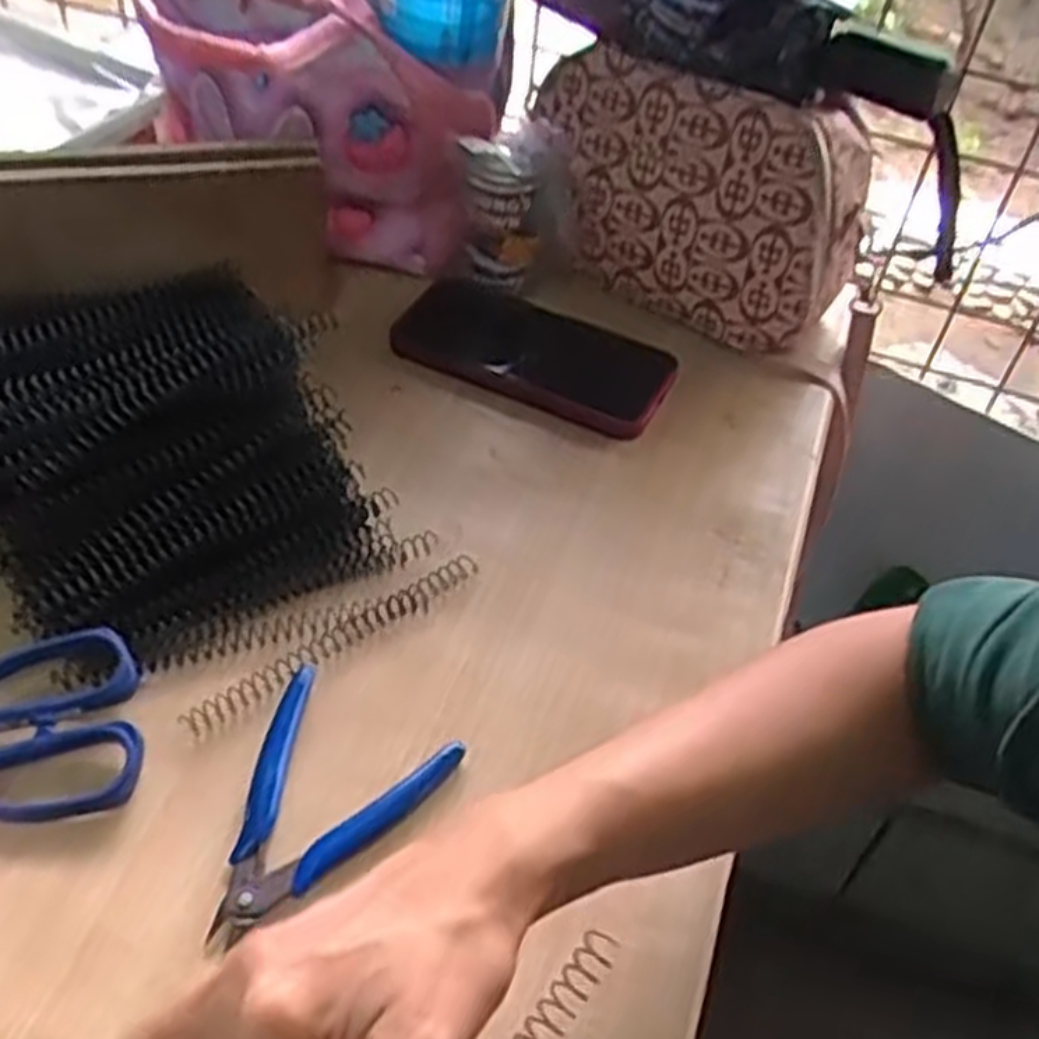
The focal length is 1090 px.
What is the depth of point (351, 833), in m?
0.441
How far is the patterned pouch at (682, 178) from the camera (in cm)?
65.4
